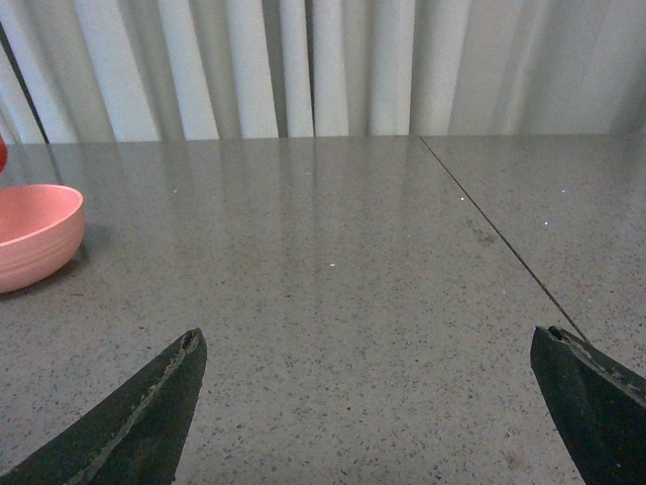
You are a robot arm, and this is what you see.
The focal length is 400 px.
Question: Find a bowl and give the pixel.
Answer: (x=30, y=237)

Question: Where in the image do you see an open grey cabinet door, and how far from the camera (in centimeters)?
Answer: no open grey cabinet door in this image

